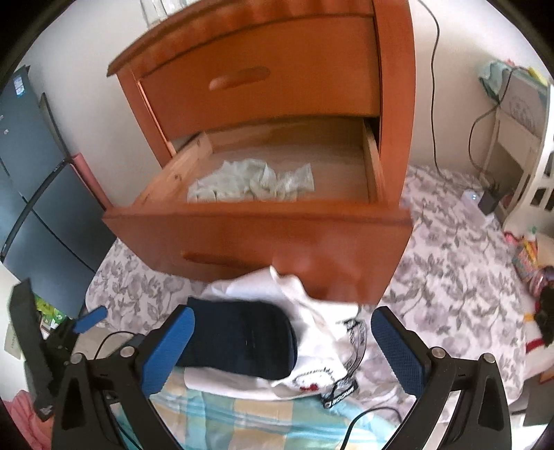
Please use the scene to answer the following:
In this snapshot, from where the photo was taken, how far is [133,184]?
109.2 centimetres

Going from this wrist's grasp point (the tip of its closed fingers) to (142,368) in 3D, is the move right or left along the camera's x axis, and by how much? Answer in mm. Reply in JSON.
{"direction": "left", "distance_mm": 53}

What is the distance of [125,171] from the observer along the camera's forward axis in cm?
100.4

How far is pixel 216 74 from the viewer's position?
0.23m

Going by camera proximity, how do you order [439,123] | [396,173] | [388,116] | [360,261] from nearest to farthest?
[360,261], [388,116], [396,173], [439,123]

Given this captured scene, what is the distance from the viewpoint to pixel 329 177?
32.4 centimetres

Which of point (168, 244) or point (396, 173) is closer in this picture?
point (168, 244)

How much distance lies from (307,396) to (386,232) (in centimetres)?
19.4

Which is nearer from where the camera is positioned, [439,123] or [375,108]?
[375,108]

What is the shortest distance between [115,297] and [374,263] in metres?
0.66

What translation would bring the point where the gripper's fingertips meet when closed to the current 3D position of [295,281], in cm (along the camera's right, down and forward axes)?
(1.3, -0.2, 6.5)

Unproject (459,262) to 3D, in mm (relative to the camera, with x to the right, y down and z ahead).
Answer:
(396, 41, 344)

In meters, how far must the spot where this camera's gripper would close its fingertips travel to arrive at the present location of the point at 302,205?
0.07

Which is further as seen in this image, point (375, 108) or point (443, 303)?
point (443, 303)

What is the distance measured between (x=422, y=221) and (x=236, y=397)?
1.687 ft

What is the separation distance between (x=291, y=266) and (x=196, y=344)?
14.7 centimetres

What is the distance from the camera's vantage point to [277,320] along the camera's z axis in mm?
202

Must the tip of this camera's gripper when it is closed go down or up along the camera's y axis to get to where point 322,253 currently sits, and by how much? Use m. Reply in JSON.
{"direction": "up", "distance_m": 0.028}

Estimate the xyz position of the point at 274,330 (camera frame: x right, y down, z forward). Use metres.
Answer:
(-0.006, 0.087, 0.202)

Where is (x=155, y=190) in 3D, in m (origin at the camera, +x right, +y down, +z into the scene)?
(-0.222, -0.096, 0.322)

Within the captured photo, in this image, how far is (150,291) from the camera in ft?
1.53

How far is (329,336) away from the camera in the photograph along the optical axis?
19.8 centimetres

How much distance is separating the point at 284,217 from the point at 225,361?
0.17m

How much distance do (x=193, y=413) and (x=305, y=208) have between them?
25.8cm

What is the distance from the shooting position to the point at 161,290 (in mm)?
462

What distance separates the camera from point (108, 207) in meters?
1.30

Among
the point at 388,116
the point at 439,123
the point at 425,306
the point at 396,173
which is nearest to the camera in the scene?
the point at 388,116
